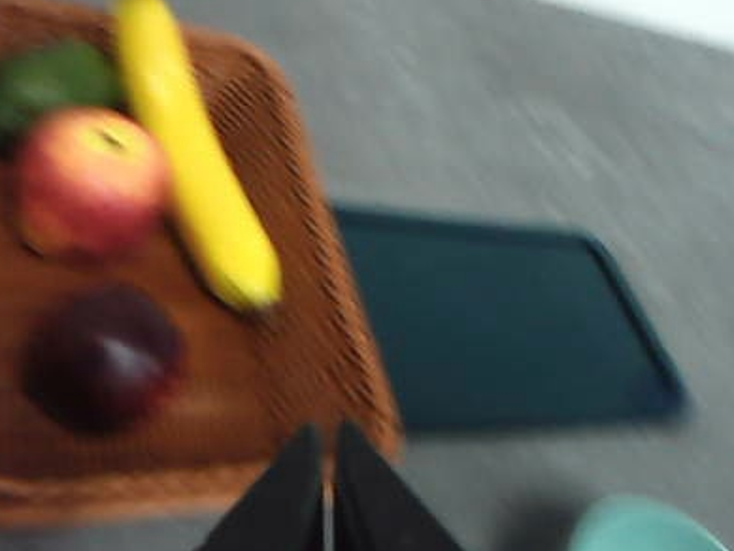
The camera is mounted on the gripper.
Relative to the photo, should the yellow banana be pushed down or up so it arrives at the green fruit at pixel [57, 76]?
up
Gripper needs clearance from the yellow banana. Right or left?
right
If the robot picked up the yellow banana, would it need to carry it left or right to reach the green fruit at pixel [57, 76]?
left
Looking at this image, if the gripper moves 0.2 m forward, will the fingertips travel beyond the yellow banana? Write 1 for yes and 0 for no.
0
